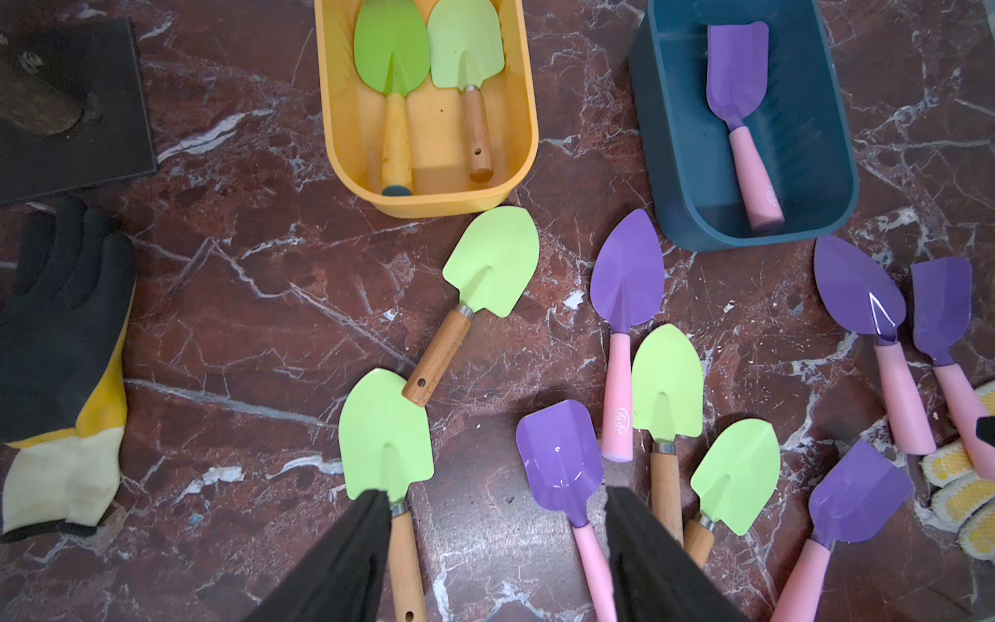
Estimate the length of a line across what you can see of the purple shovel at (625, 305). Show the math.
Physical span ≈ 21.1 cm
Edges: (615, 461), (632, 212)
Span in the image = √((632 - 615)² + (461 - 212)²) = 250 px
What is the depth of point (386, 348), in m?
0.315
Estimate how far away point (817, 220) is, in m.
0.315
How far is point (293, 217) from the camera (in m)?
0.319
